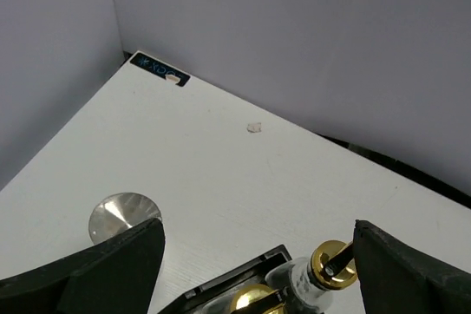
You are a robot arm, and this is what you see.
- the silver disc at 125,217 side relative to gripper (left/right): left
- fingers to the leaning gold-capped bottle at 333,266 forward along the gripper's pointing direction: 2 cm
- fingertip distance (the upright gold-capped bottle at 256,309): 7 cm
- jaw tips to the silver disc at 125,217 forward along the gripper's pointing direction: 11 cm
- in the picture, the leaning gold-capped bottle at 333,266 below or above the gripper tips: below
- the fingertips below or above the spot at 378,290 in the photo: above
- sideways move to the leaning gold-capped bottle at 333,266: 5 cm right
